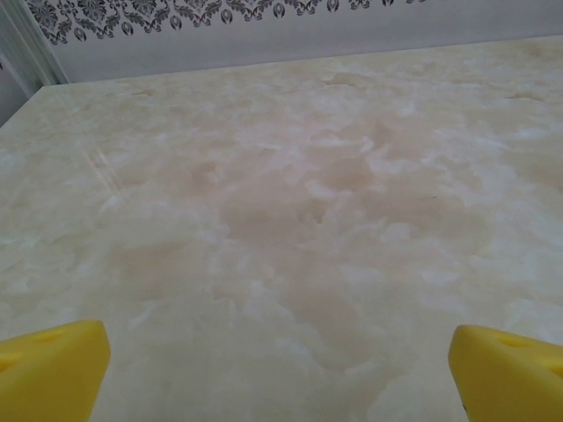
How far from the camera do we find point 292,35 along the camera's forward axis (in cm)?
40.9

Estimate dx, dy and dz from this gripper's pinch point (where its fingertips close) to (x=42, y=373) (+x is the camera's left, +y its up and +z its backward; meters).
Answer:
(0.048, 0.002, 0.024)

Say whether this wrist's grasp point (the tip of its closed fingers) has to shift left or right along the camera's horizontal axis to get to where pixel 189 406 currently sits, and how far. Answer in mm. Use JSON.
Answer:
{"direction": "left", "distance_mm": 40}

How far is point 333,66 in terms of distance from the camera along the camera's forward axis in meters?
0.37

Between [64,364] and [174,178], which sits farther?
[174,178]

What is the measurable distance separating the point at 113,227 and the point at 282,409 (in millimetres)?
166

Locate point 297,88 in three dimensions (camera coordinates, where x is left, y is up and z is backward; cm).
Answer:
(-2.2, 12.6, -34.7)

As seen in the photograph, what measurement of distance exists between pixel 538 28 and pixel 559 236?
32.1 centimetres

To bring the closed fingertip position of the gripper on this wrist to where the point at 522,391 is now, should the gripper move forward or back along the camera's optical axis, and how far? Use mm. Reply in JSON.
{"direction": "back", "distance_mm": 26}

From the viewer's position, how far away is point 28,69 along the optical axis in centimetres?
41.6

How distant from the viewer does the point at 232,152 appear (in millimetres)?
286

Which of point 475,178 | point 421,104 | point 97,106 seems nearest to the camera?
point 475,178

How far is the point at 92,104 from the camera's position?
1.240 ft

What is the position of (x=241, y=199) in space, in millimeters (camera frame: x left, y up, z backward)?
(24, 11, -246)

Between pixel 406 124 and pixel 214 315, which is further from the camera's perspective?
pixel 406 124

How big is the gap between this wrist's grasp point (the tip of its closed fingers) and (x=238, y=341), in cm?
8.9

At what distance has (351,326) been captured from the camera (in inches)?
6.84

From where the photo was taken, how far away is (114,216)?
0.818 feet

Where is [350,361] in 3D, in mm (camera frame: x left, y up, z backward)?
(-35, -70, -162)

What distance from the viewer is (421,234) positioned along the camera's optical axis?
207mm

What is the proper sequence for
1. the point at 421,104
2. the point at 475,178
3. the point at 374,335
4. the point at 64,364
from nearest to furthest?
the point at 64,364, the point at 374,335, the point at 475,178, the point at 421,104

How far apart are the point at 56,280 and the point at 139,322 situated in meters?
0.07

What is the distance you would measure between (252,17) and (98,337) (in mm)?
404

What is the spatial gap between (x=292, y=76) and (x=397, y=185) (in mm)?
193

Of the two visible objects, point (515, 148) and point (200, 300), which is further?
point (515, 148)

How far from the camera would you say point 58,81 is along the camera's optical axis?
45.0 centimetres

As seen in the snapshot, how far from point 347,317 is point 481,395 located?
9.8cm
